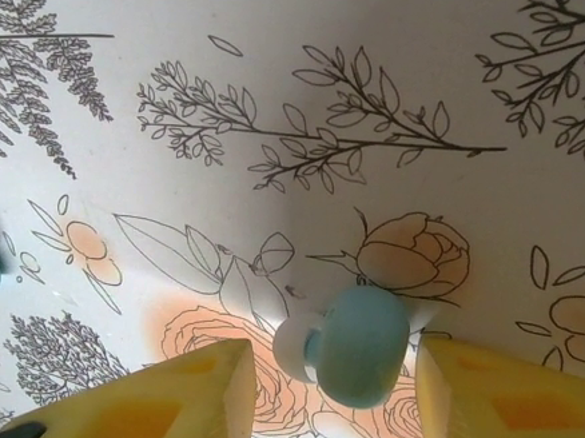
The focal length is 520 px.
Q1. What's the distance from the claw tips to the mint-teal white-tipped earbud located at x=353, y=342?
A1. roughly 1.3 centimeters

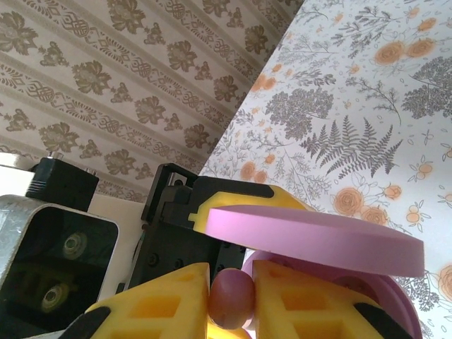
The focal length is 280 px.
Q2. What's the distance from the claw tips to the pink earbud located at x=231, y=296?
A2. roughly 1.8 centimeters

